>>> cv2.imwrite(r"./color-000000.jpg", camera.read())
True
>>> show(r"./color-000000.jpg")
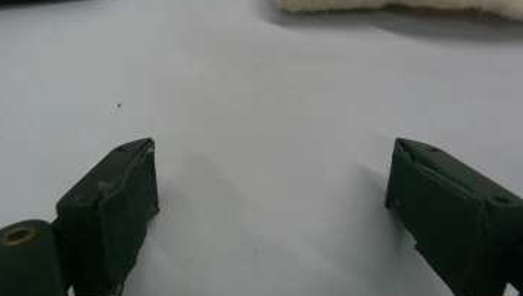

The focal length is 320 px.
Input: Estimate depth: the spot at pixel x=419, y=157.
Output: 81 millimetres
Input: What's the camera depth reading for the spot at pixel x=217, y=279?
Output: 96 millimetres
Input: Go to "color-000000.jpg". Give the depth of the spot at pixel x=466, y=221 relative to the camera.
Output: 65 millimetres
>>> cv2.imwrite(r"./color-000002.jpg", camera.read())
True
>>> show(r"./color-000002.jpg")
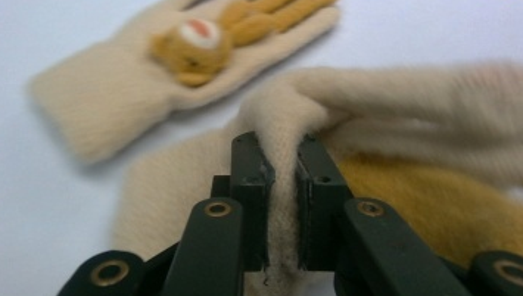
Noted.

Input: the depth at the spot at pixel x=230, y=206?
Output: 73 millimetres
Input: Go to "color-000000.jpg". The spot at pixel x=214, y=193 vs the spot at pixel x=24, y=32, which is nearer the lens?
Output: the spot at pixel x=214, y=193
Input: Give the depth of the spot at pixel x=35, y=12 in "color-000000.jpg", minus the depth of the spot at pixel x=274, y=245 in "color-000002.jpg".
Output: 57 millimetres
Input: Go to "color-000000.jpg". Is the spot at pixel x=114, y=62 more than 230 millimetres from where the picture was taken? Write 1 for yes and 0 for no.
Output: 0
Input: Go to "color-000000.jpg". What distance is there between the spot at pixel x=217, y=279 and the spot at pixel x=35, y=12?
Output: 146 millimetres
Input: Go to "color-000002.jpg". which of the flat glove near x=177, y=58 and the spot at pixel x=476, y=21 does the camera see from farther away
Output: the spot at pixel x=476, y=21
